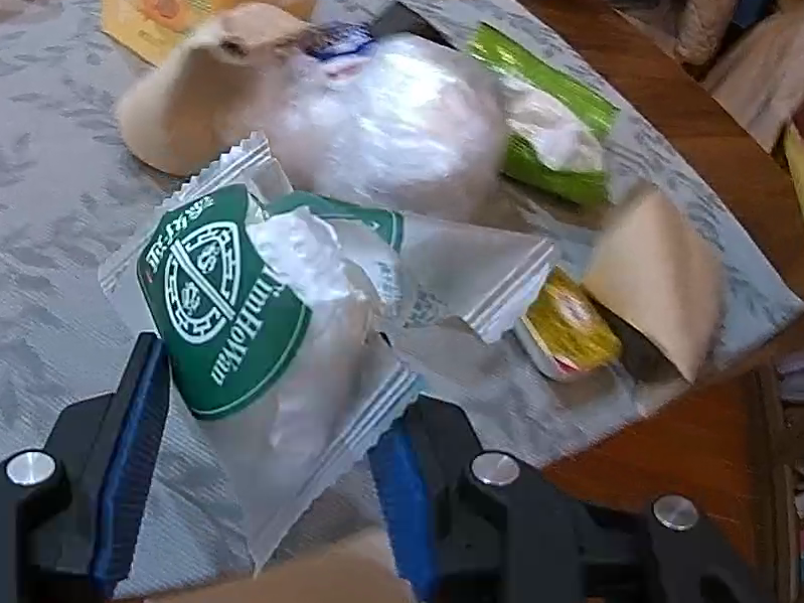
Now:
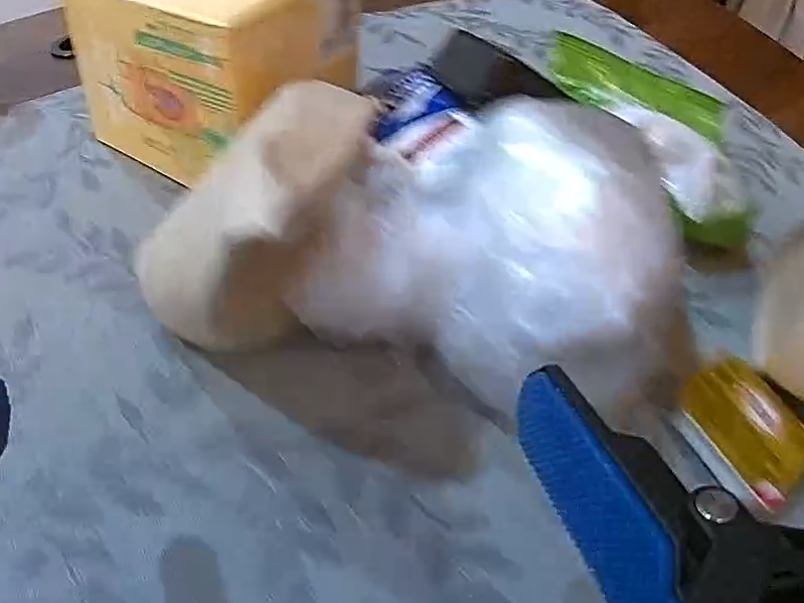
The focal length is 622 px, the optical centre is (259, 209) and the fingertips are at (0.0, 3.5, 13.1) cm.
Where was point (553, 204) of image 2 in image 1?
[408, 92]
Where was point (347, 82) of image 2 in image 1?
[300, 16]
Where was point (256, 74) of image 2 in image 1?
out of view
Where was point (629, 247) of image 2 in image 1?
[457, 132]
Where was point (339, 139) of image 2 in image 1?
[274, 33]
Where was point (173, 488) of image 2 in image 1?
[108, 251]
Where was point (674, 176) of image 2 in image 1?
[541, 134]
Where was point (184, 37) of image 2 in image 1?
out of view
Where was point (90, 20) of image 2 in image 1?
out of view
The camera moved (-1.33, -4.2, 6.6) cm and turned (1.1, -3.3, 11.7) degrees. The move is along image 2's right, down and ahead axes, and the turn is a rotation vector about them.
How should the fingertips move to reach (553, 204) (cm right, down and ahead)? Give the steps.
Match in image 1: (408, 92)
Lens distortion: too large to triangulate
Depth by eye ≈ 12.3 cm
Right of the camera ≈ 6.3 cm
Down from the camera ≈ -0.1 cm
From the fingertips = (right, down, depth) - fingertips = (6.3, -0.1, 12.3) - (0.0, 3.5, 13.1) = (6.3, -3.6, -0.8) cm
Between the fingers? no
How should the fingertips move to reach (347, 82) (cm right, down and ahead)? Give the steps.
Match in image 1: (300, 16)
Lens distortion: too large to triangulate
Depth by eye ≈ 23.1 cm
Right of the camera = (x - centre x) × depth / focal length = (347 - 259) × 23.1 / 622 = 3.3 cm
Down from the camera = (y - centre y) × depth / focal length = (82 - 209) × 23.1 / 622 = -4.7 cm
From the fingertips = (right, down, depth) - fingertips = (3.3, -4.7, 23.1) - (0.0, 3.5, 13.1) = (3.3, -8.2, 10.0) cm
Between the fingers? no
